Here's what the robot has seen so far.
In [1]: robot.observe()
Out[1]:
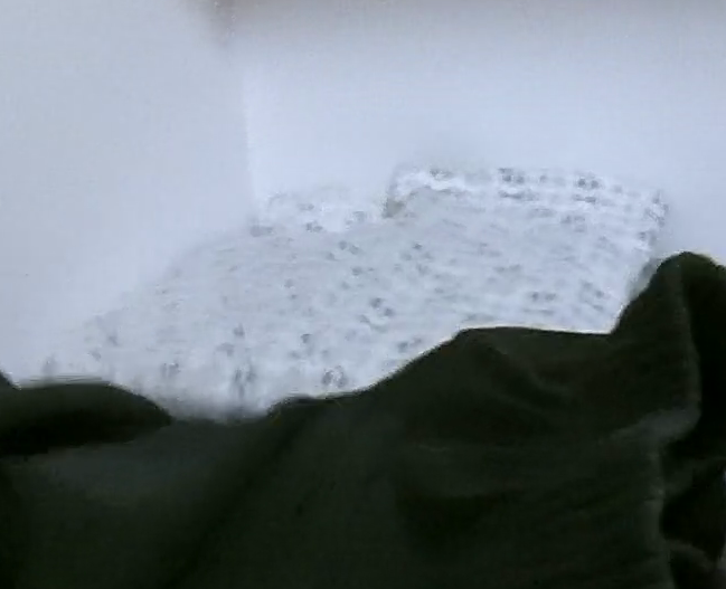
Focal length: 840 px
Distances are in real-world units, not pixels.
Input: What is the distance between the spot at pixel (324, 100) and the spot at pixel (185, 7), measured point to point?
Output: 11.5 cm
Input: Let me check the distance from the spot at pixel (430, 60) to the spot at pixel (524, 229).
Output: 11.6 cm
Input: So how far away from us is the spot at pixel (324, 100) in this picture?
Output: 50.5 cm
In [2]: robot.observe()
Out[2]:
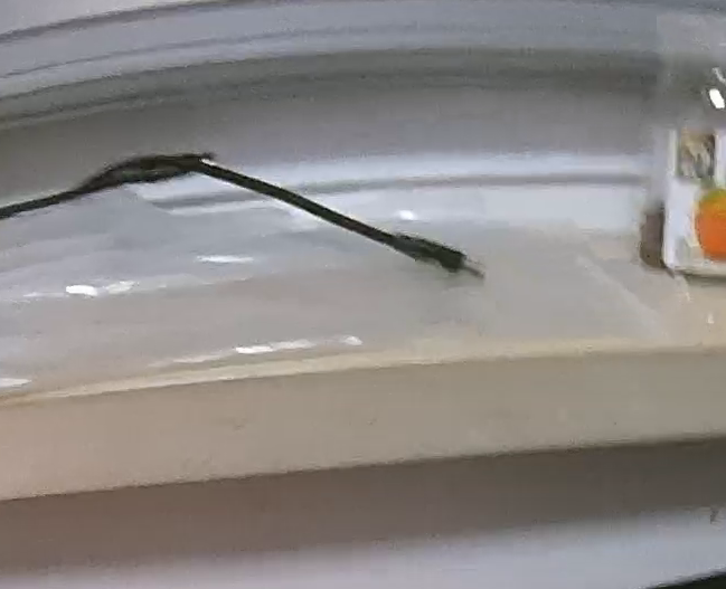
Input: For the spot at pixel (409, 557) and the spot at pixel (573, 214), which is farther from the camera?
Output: the spot at pixel (573, 214)
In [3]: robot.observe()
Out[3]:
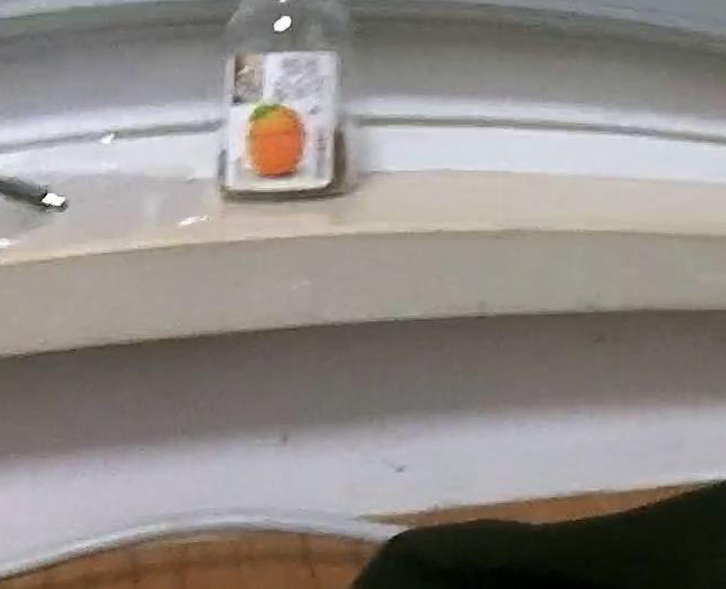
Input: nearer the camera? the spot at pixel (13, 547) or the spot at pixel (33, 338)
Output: the spot at pixel (33, 338)
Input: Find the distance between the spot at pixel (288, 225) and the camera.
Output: 24.5 cm
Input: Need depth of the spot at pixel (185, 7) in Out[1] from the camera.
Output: 51.0 cm
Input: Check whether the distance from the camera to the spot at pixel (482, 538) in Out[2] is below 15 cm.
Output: no
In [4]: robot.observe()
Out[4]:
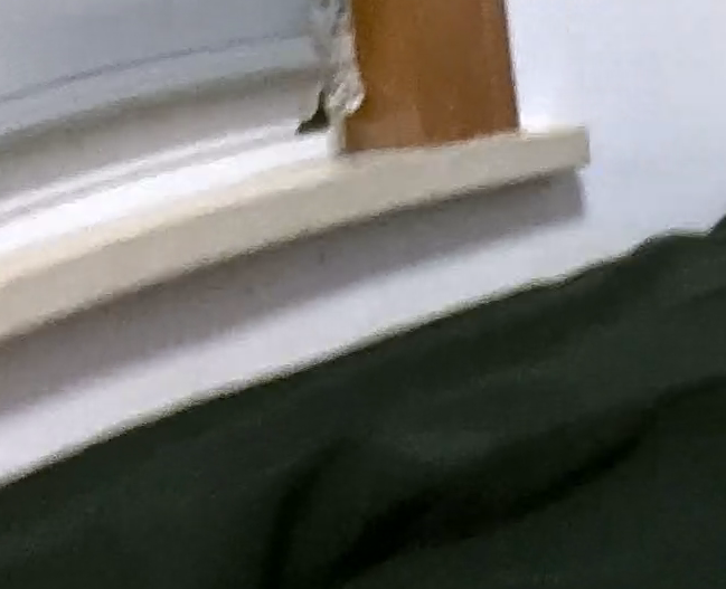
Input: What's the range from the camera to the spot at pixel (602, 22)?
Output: 60.9 cm
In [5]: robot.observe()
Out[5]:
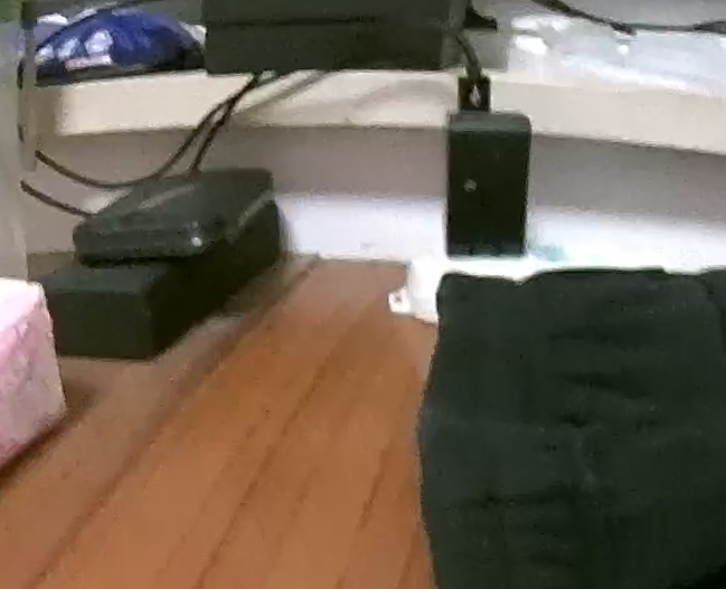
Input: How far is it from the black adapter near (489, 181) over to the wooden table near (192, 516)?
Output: 21.1 cm
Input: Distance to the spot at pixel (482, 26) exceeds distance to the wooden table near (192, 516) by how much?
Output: 27.9 cm
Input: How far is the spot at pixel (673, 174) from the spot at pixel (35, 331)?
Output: 33.6 cm
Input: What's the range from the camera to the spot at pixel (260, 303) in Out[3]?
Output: 23.5 cm
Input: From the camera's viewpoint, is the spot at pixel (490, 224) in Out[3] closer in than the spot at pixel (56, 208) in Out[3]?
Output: yes
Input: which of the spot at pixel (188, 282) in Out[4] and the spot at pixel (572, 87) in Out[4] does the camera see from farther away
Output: the spot at pixel (572, 87) in Out[4]
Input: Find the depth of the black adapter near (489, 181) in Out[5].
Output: 38.6 cm
